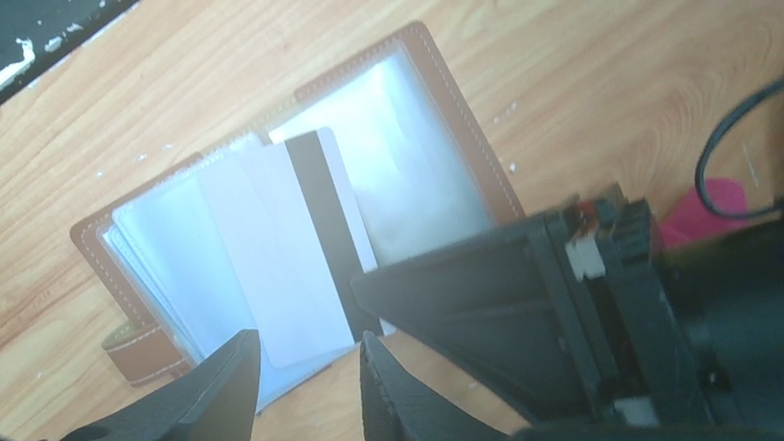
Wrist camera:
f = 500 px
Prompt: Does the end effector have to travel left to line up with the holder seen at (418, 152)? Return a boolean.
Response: False

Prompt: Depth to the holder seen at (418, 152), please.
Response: 19.5 centimetres

